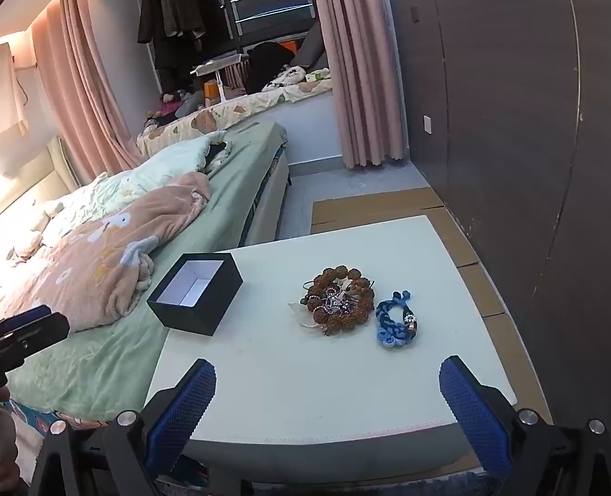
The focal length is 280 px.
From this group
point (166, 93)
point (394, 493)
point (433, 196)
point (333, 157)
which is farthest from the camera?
point (166, 93)

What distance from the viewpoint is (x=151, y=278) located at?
554 mm

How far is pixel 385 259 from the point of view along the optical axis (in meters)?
0.43

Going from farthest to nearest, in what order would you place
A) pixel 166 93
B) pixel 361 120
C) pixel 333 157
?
pixel 166 93
pixel 333 157
pixel 361 120

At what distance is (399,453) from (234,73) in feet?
9.22

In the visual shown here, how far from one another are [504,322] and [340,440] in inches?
30.63

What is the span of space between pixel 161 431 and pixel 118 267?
0.56 metres

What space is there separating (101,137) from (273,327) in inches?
90.29

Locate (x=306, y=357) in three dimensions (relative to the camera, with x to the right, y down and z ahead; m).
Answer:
(0.000, 0.130, 0.321)

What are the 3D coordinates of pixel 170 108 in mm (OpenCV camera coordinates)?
(-1278, -1343, 2236)

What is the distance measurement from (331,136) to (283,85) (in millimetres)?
512

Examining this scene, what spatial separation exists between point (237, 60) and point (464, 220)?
1.73 metres

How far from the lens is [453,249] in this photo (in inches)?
41.44

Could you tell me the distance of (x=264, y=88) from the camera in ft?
5.98

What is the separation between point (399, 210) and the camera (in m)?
1.37

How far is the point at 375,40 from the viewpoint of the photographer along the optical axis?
4.339ft

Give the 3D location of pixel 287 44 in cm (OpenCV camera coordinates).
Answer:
(-19.7, -184.4, 207.7)

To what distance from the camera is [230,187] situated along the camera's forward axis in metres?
0.89

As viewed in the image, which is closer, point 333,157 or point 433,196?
point 433,196

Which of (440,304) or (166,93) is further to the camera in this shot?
(166,93)

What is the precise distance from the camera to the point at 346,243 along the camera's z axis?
0.48 m

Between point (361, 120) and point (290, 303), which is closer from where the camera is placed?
point (290, 303)

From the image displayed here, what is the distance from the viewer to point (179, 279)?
0.46 meters
